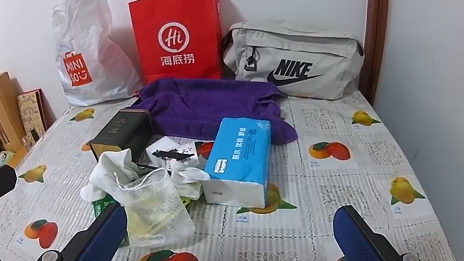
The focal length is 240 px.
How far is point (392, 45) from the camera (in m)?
0.596
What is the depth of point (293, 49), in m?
0.573
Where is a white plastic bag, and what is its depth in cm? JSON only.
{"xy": [96, 72], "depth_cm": 57.0}
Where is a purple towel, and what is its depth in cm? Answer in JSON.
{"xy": [188, 108], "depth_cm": 57.9}
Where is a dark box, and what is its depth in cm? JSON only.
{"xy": [129, 129], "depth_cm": 42.7}
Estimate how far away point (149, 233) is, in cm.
29.4
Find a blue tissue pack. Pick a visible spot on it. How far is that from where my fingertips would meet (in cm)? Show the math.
Where the fingertips would meet: at (232, 203), depth ~ 12.9 cm
Blue tissue pack: at (237, 166), depth ~ 34.3 cm
Forward = object depth - fingertip depth = 34.3 - 12.9 = 21.4 cm
Right of the fingertips ~ 0.9 cm
Down from the fingertips ~ 0.6 cm
Total distance = sqrt(forward**2 + right**2 + down**2) = sqrt(21.4**2 + 0.9**2 + 0.6**2) = 21.4 cm
